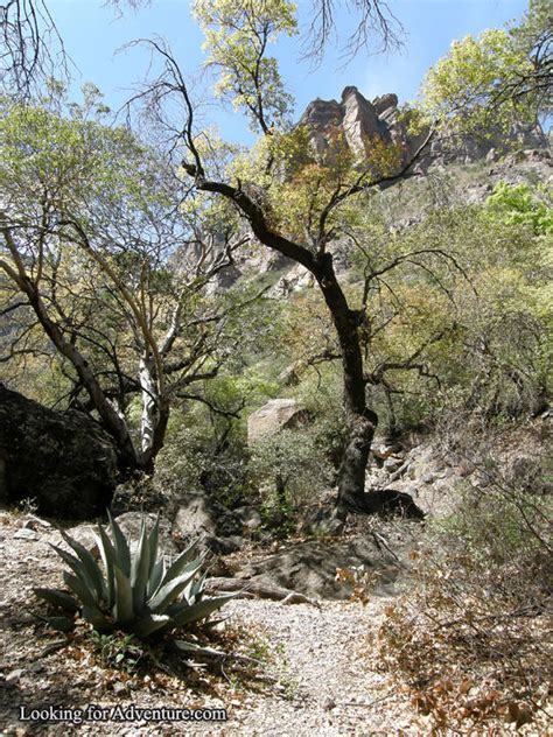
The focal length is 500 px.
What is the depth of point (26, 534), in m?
5.035
